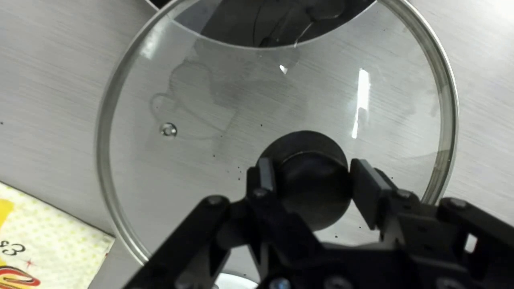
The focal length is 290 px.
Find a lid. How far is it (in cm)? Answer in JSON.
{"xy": [222, 84], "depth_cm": 35.1}
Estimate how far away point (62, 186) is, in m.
0.419
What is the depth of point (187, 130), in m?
0.382
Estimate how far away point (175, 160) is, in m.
0.400
